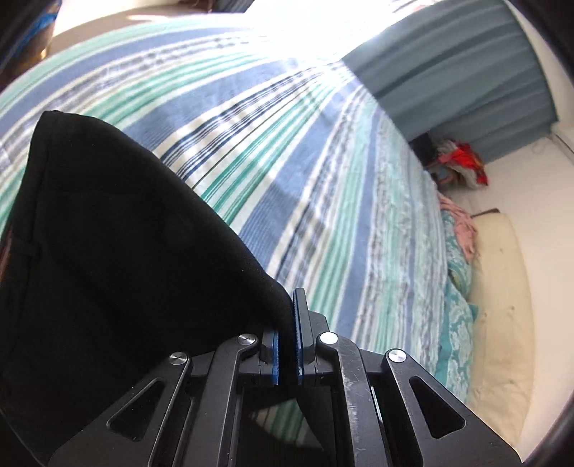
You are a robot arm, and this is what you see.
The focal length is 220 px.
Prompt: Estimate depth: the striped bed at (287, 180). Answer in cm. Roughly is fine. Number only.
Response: 38

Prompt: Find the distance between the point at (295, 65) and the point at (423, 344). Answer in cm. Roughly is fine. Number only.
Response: 109

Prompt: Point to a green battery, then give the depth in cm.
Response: Not found

